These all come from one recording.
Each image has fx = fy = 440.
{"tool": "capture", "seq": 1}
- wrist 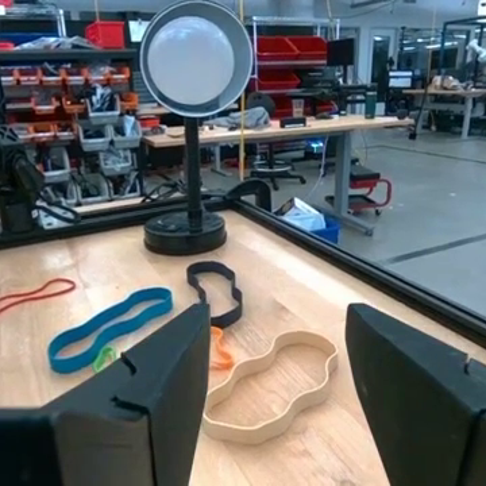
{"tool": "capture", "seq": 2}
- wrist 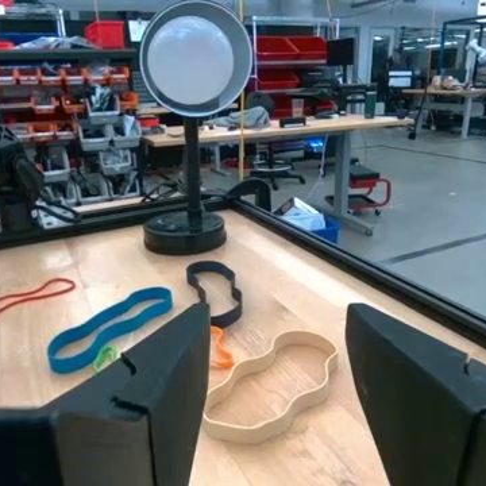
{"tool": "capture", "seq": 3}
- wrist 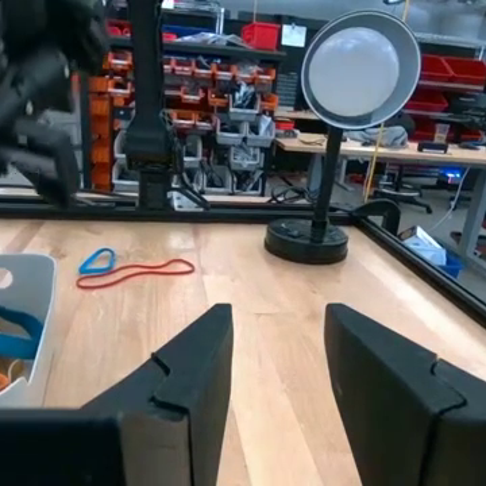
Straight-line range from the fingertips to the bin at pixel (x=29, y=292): 12.1 in.
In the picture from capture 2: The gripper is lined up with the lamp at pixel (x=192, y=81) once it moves 2.3 in left and 2.1 in up.
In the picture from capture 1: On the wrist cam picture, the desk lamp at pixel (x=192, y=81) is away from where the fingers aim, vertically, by 2.1 in up.
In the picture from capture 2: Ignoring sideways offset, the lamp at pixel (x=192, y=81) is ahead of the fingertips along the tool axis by 16.8 in.
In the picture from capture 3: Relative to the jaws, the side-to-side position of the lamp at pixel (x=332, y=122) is 4.0 in right.
